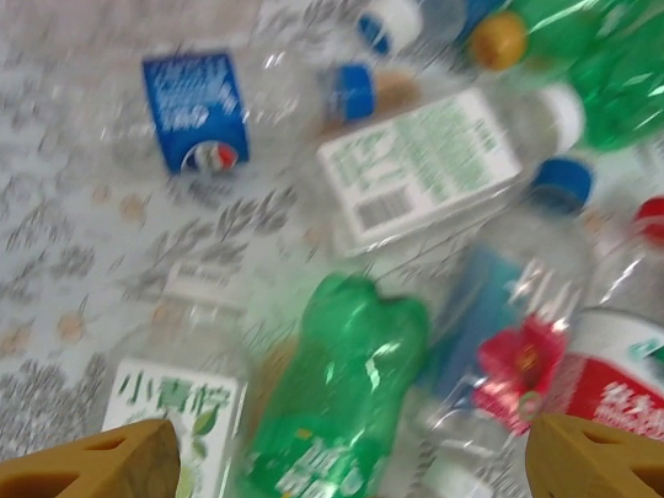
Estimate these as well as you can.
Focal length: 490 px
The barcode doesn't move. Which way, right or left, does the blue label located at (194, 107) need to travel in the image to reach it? right
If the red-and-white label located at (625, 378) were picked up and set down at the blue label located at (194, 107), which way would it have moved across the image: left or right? left
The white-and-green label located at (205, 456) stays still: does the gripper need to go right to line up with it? no
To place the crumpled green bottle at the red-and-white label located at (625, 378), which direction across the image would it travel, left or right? right
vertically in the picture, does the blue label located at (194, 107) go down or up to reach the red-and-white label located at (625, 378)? down
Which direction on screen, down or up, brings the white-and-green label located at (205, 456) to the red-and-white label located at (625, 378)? up
